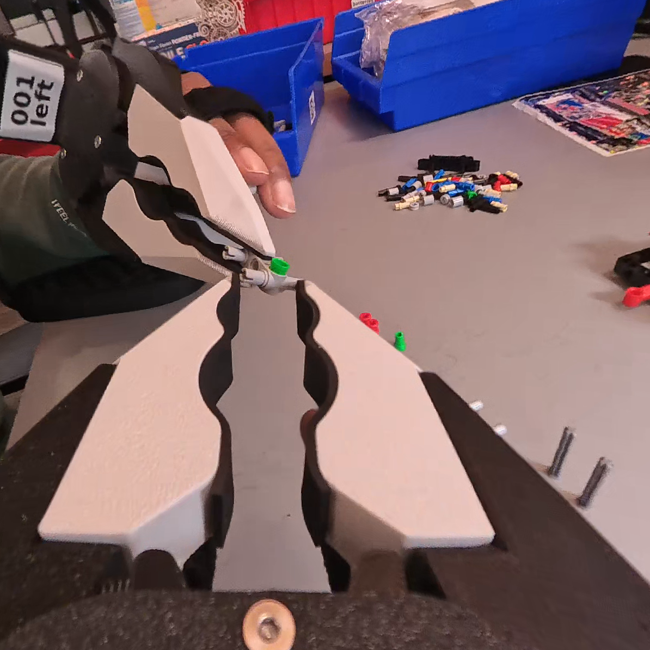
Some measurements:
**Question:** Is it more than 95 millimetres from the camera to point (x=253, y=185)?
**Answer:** yes

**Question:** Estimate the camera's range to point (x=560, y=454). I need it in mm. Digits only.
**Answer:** 192

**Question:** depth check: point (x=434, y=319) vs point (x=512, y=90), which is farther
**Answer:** point (x=512, y=90)

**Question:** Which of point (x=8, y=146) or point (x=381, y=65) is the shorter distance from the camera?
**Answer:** point (x=381, y=65)

